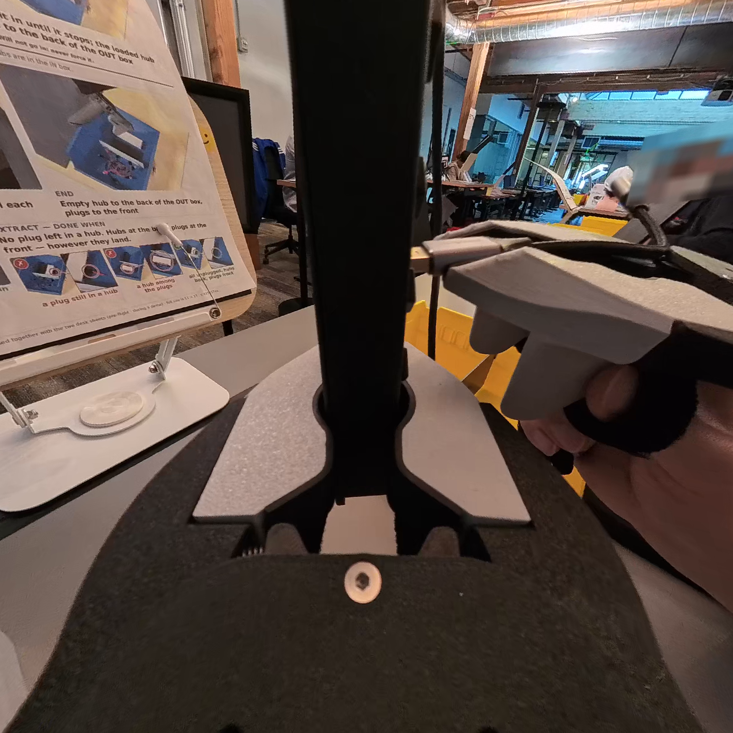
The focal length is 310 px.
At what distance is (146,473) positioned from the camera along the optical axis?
317mm

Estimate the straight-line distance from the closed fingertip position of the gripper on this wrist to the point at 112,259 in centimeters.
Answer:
27.0

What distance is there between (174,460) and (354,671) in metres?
0.058

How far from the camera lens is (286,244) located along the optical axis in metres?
3.348

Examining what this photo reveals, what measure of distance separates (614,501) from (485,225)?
15.3 centimetres

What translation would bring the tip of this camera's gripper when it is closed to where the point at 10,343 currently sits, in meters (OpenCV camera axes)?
(-0.258, -0.009, 0.080)

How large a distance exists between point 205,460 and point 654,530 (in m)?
0.188

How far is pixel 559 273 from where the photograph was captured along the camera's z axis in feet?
0.265

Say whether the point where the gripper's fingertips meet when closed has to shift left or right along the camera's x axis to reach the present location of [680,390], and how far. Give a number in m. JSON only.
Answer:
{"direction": "right", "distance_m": 0.091}

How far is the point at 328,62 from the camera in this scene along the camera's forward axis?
0.046m

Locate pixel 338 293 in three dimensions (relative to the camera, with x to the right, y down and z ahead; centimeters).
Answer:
(-0.6, -1.6, 6.7)

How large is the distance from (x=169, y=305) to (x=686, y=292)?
1.175ft

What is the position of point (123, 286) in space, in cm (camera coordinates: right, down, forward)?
(-21.8, -7.2, 27.6)

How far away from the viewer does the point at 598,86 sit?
15.499 ft

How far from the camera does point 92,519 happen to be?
27.5 cm

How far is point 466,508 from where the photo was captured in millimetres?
64

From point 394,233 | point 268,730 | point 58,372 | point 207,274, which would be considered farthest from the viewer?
point 207,274

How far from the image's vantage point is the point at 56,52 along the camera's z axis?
238mm

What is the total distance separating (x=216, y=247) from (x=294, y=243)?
330.3 centimetres

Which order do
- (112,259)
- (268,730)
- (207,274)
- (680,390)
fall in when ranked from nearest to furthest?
(268,730) → (680,390) → (112,259) → (207,274)

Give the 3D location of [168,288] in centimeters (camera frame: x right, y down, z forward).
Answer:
(-19.5, -7.7, 30.2)

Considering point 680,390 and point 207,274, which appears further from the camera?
point 207,274

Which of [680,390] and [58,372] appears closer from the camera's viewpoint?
[680,390]

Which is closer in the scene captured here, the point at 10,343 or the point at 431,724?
the point at 431,724

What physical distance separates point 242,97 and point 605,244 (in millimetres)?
907

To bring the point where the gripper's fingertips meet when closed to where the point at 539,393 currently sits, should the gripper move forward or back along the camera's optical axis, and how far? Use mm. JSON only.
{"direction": "back", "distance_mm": 37}

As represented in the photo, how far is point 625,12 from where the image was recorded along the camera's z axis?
364.4 centimetres
